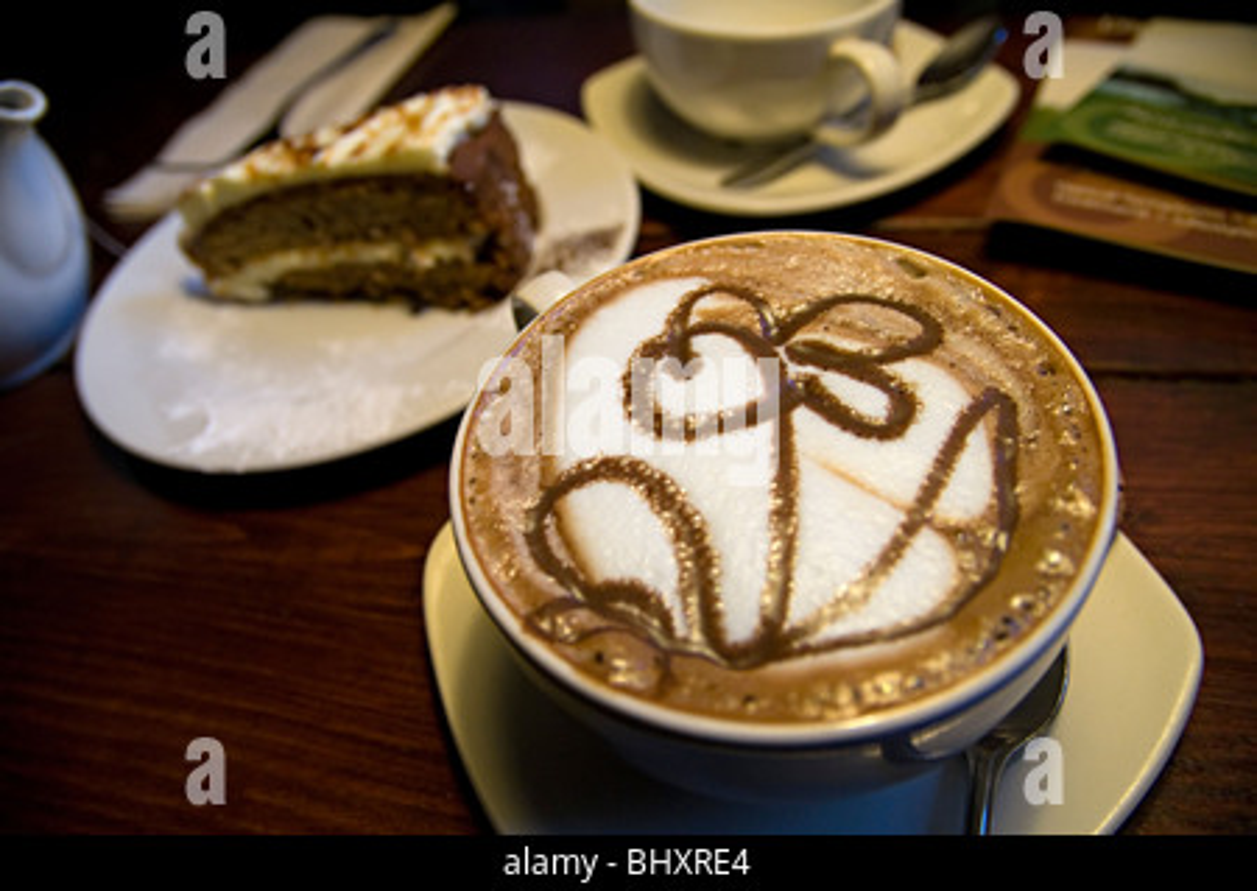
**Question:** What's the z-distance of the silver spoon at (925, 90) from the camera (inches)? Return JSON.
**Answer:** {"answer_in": 14.4}

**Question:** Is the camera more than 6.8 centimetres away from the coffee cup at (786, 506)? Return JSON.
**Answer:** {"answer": true}

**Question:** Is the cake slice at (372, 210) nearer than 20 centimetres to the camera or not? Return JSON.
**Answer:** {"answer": false}

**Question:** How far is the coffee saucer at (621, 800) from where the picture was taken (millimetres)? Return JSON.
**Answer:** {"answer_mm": 183}

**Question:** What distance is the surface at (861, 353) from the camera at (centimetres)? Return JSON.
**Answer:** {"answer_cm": 18.9}

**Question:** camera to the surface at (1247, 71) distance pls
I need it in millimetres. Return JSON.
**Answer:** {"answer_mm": 327}

